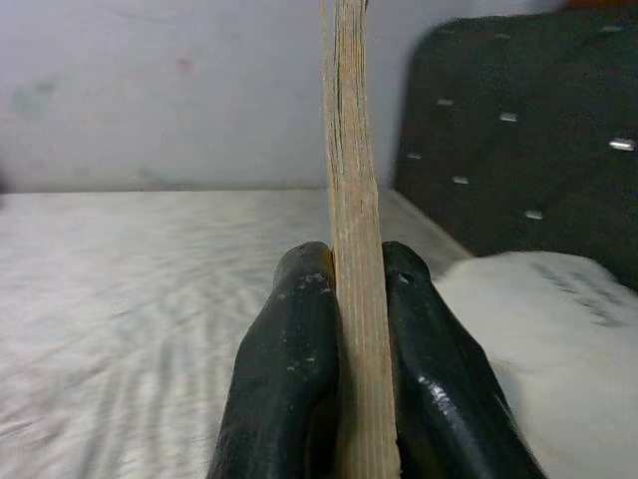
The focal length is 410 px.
Query: Out of the spot at pixel [191, 267] and the spot at pixel [151, 305], which is closer in?
Result: It's the spot at pixel [151, 305].
Query: How far into the scene is the spot at pixel [201, 275], counting from the camera?
Result: I'd say 85.6 centimetres.
Query: If you measured straight from the spot at pixel [362, 195] to the spot at pixel [493, 32] with a ruler, what would you get?
Result: Approximately 104.0 centimetres.
